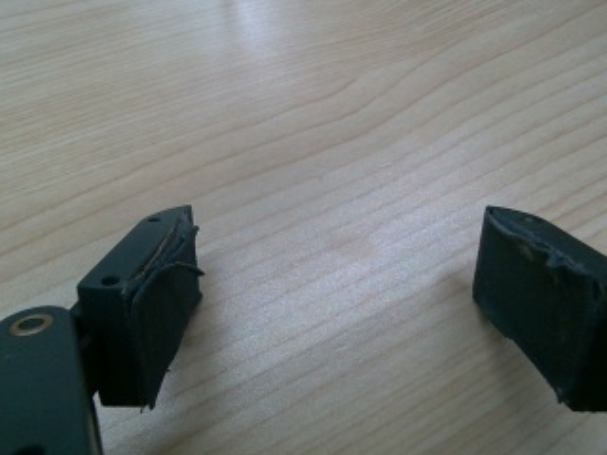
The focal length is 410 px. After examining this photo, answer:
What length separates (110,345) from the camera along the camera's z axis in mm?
65

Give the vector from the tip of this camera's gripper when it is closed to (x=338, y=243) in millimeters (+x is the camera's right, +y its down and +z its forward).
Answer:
(2, -3, 1)

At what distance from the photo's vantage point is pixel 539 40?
0.503 ft

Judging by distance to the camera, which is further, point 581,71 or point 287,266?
point 581,71

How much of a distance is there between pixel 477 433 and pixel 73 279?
0.351 ft

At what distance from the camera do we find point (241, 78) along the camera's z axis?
14.3 cm

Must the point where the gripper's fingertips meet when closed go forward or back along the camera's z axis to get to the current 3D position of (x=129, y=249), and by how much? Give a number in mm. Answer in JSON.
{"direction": "back", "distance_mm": 40}

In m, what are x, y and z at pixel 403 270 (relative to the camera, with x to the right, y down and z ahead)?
(0.027, 0.011, 0.111)

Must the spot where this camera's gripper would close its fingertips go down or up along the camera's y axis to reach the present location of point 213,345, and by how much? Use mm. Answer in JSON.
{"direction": "down", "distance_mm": 22}

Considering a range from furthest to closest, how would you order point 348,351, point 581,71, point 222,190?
point 581,71 > point 222,190 > point 348,351

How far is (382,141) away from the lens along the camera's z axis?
0.430ft

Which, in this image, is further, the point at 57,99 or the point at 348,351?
the point at 57,99

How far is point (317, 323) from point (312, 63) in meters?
0.09

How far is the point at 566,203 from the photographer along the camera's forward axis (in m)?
0.12

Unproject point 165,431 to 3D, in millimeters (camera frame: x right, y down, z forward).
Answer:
(-31, 46, 93)

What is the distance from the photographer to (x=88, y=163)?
12.6cm

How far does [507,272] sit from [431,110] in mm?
73

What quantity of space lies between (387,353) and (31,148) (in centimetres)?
12.3

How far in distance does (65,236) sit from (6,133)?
4.7cm

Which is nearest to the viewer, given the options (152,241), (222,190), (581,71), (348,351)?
(152,241)

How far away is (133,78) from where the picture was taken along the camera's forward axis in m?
0.14

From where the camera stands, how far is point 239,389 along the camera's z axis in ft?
0.32

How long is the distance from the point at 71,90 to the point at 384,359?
5.25 inches

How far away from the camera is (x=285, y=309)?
10.6 centimetres

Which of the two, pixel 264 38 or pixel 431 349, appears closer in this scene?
pixel 431 349

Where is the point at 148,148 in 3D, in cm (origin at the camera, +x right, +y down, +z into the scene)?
(-4.9, -2.5, 12.8)

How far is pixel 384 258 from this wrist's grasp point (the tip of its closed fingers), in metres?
0.01
